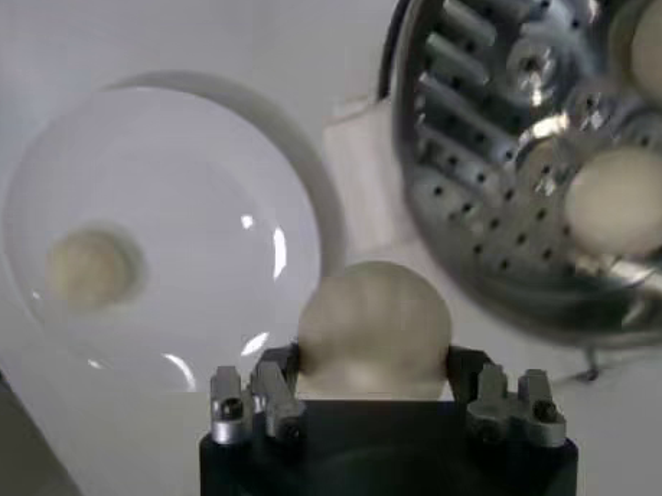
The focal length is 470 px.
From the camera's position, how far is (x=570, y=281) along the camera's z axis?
13.70 inches

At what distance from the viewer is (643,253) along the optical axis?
310 mm

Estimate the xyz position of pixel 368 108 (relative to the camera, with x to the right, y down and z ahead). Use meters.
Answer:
(0.021, -0.079, 0.266)

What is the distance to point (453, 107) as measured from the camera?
1.046 ft

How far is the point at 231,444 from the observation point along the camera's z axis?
14.5cm

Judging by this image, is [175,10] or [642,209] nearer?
[642,209]

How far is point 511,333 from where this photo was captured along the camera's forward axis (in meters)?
0.53

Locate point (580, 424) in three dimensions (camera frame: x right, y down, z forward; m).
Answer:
(0.282, 0.199, 0.520)

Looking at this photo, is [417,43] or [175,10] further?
[175,10]

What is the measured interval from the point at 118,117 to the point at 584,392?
572 mm

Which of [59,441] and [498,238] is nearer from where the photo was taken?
[498,238]

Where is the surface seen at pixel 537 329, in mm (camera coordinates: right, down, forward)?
(131, 52, 294)

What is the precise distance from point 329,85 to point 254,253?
0.18 metres

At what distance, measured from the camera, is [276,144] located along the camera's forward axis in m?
0.47

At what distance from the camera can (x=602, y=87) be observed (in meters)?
0.31

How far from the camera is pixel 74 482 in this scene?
23.78 inches

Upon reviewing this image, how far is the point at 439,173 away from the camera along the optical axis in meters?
0.33

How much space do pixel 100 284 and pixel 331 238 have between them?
24.0cm

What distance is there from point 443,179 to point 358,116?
0.317 ft

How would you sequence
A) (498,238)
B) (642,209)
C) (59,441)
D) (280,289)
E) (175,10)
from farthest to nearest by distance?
1. (59,441)
2. (280,289)
3. (175,10)
4. (498,238)
5. (642,209)

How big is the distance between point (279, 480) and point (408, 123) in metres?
0.20

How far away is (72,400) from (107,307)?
13.5 cm

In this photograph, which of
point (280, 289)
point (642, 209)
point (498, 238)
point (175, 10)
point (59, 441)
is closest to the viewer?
point (642, 209)
